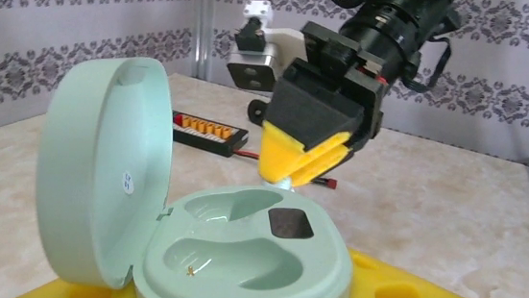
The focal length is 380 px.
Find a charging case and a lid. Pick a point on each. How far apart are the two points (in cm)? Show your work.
Charging case: pixel (240, 271), depth ≈ 6.8 cm
Lid: pixel (93, 234), depth ≈ 5.3 cm
Offset across the image ≈ 2.3 cm
Depth offset = 6.8 - 5.3 = 1.5 cm
Straight-line distance = √(offset across the image² + depth offset²) = √(2.3² + 1.5²) = 2.7 cm
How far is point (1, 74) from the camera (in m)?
0.542
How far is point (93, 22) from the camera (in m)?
0.659
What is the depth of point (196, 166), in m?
0.503
